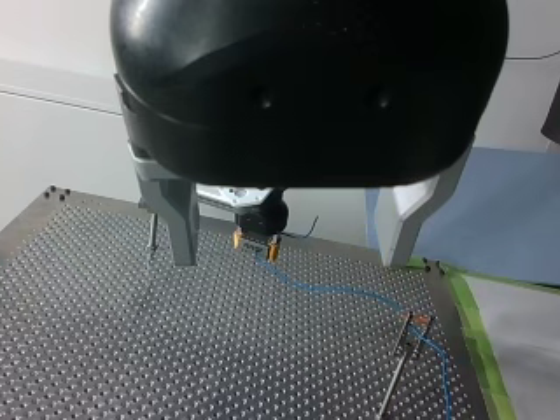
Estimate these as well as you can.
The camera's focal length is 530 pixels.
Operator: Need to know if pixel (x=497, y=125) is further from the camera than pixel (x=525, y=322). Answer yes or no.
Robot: Yes
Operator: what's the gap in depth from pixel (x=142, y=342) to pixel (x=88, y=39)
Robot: 0.88 m
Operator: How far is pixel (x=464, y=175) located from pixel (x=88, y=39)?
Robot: 1.16 m
